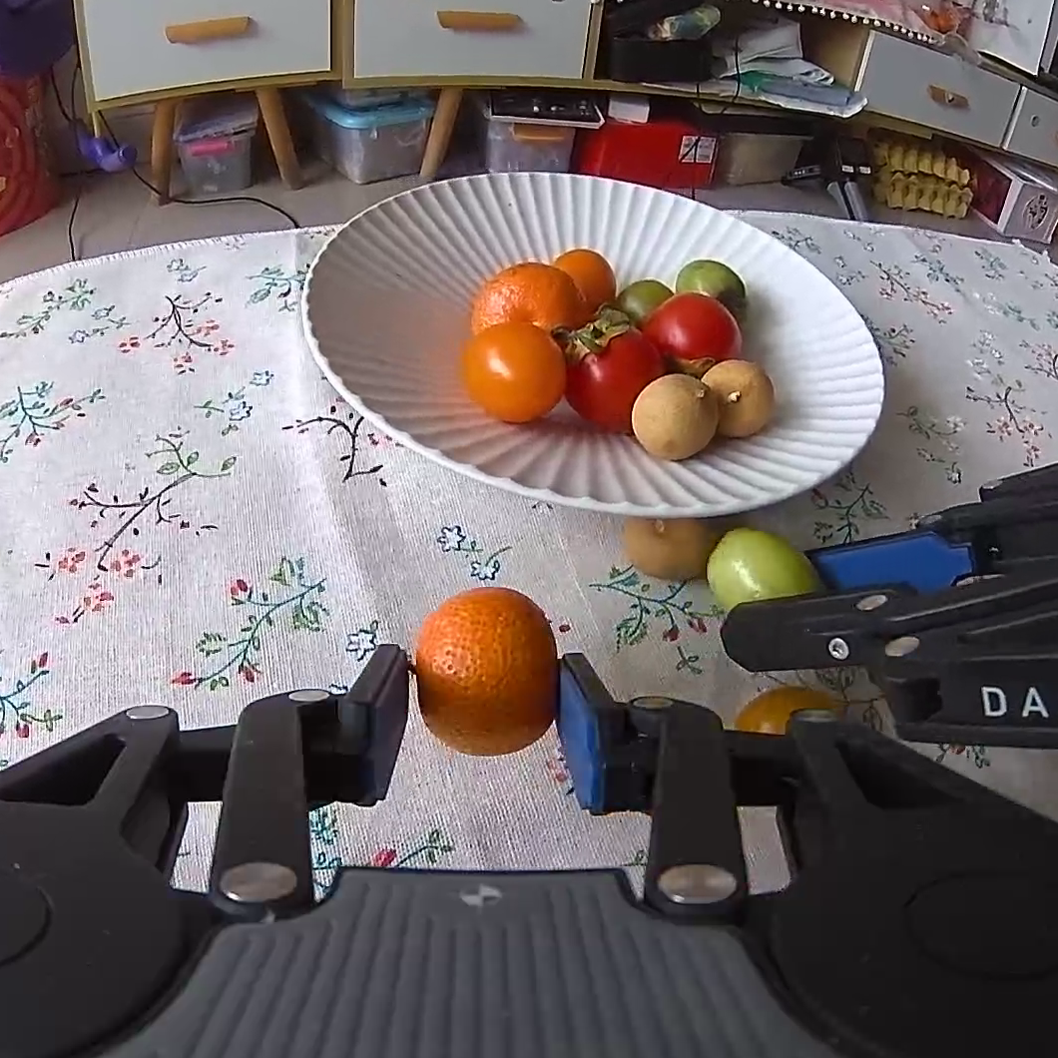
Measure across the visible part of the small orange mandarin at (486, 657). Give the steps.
True span: about 3.4 cm
Endpoints: (486, 588), (486, 756)
Apparent span = 756 - 588 = 168 px
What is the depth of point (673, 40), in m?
0.98
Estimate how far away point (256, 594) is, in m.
0.21
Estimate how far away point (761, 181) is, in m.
1.24
